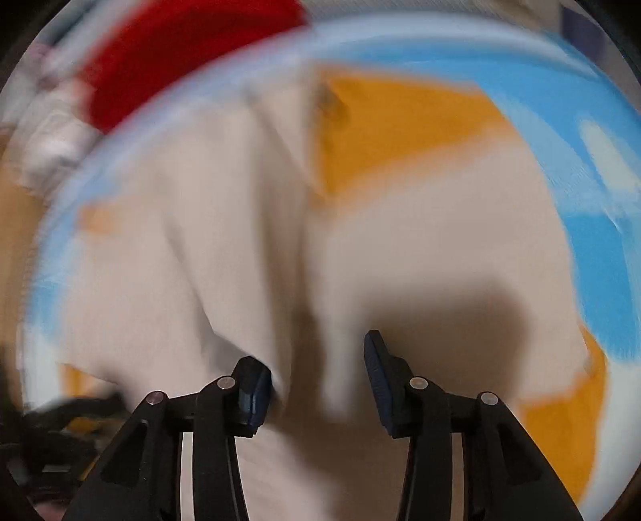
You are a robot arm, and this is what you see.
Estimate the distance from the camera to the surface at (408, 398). 2.9 inches
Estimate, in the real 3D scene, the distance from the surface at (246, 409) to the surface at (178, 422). 1.0 inches
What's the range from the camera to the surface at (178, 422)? 2.4 inches
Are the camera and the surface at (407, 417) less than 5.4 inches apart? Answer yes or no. yes
